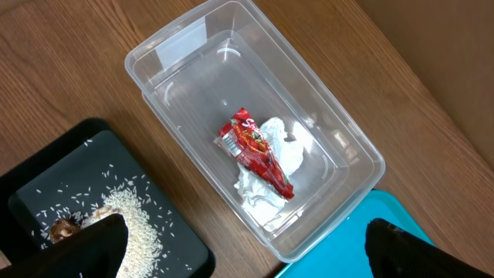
* **gripper advance needed to reach the red wrapper:** 229 millimetres.
* **the red wrapper lateral position vs fingertips:** Left 5 millimetres.
